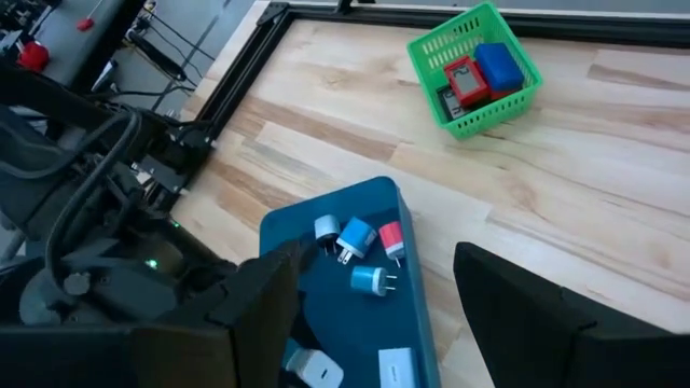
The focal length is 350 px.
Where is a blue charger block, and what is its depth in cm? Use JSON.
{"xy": [504, 75], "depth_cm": 39.2}
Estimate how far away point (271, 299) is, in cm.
7.7
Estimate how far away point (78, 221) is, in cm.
24.9
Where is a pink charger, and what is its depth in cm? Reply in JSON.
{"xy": [391, 231], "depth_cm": 39.9}
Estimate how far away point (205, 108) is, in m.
0.716
